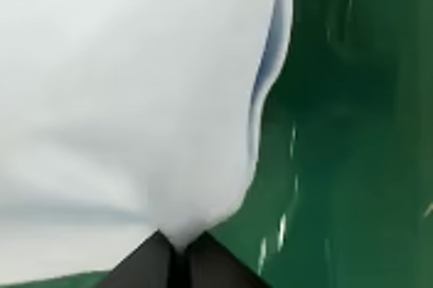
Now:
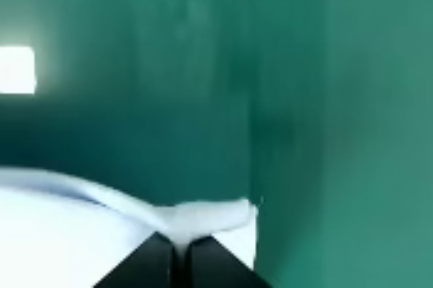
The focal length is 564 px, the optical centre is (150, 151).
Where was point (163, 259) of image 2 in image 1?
on the gripper
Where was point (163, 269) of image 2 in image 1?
on the gripper
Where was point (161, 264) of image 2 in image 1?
on the gripper
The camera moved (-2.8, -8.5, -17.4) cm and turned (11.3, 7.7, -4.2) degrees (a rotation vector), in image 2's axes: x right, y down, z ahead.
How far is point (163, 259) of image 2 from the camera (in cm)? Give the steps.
Same point in image 1: it moves with the camera, so can't triangulate
Depth: about 14.0 cm
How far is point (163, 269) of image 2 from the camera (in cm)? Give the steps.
Same point in image 1: it moves with the camera, so can't triangulate
Depth: about 13.4 cm
